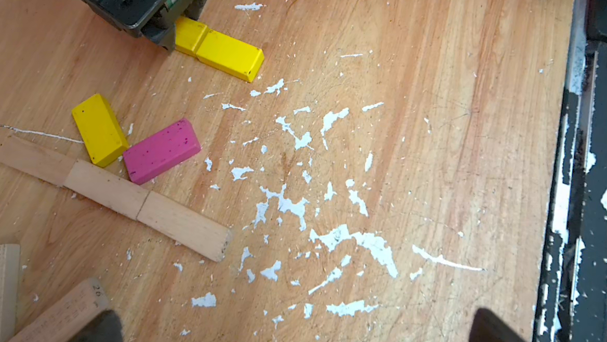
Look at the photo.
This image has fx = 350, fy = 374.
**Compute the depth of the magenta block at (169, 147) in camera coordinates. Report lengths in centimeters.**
Its depth is about 29.9 centimeters.

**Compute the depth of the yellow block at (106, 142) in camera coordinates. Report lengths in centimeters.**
Its depth is about 30.8 centimeters.

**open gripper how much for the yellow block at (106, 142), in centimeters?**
Close to 3.4 centimeters.

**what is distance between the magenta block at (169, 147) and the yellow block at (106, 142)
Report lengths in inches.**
About 2.3 inches.

